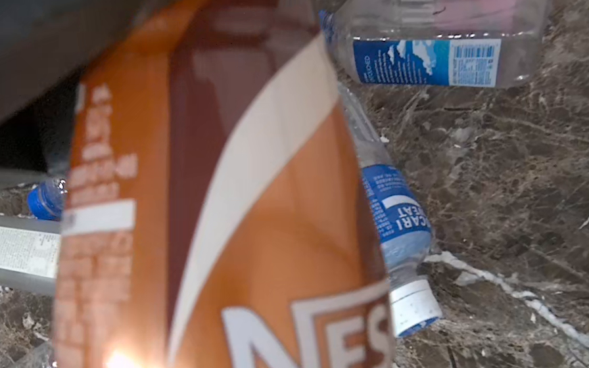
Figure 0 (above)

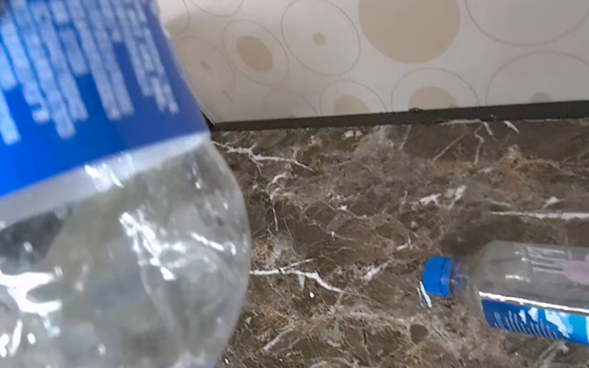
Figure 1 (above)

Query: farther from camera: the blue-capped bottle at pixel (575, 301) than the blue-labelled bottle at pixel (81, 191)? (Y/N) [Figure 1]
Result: Y.
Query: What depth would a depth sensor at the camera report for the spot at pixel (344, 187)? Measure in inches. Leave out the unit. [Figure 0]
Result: 2.6
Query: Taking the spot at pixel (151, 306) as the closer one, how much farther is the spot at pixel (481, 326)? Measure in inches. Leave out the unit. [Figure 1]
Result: 11.5
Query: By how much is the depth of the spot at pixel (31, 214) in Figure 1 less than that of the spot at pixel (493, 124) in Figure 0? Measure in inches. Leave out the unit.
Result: 10.1
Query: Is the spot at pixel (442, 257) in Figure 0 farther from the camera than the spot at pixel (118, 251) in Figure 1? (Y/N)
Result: Y.
